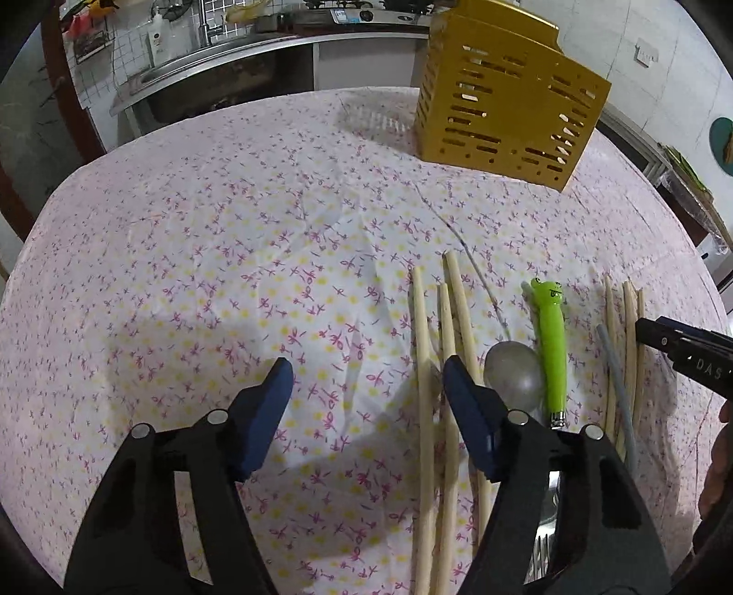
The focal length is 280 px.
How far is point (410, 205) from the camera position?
183 mm

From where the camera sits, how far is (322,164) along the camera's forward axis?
20.2cm

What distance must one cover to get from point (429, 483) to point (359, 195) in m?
0.174

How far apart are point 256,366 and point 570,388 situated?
0.555 ft

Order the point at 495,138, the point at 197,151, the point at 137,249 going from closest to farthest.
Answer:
the point at 137,249 < the point at 495,138 < the point at 197,151

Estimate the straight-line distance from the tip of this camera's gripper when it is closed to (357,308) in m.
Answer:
0.029

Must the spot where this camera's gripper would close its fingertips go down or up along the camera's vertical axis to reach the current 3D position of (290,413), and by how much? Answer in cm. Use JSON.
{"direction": "down", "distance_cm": 1.9}

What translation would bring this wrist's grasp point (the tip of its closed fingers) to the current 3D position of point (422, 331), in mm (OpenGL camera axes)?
(28, 15, -5)

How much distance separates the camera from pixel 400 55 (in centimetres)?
87.0

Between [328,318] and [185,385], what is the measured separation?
3.23 inches

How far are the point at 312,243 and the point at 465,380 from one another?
0.365 ft

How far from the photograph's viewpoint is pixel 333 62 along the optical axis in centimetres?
73.6

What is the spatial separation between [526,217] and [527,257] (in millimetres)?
44

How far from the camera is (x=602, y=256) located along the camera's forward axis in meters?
0.179

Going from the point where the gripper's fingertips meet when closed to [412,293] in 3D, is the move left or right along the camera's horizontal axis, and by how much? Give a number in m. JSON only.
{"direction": "right", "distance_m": 0.025}

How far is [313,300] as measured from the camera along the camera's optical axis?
5.64 inches

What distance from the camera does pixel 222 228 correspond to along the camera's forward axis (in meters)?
0.163

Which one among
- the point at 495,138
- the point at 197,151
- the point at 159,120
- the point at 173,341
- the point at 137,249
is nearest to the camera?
the point at 173,341

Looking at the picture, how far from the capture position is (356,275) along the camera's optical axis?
15.2cm

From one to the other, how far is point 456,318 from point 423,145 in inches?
5.87

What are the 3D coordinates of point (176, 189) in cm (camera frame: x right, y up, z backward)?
(-15.6, 8.5, -18.4)

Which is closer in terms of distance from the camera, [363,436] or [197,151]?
[363,436]

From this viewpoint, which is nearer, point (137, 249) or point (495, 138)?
point (137, 249)

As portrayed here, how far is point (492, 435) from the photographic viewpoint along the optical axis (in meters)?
0.070

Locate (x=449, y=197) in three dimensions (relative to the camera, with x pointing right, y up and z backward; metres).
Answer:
(0.060, 0.069, -0.192)

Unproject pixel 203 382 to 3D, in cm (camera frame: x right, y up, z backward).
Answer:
(-7.9, -4.4, -11.6)

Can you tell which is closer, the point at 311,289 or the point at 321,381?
the point at 321,381
